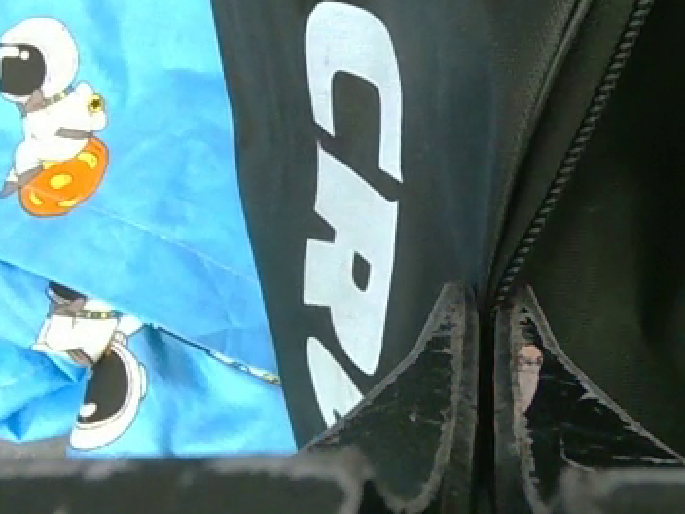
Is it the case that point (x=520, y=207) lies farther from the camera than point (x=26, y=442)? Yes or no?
No.

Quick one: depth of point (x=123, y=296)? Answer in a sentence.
I'd estimate 30.5 cm.

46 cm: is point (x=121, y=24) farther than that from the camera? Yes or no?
No.

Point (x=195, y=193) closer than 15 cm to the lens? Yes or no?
No.

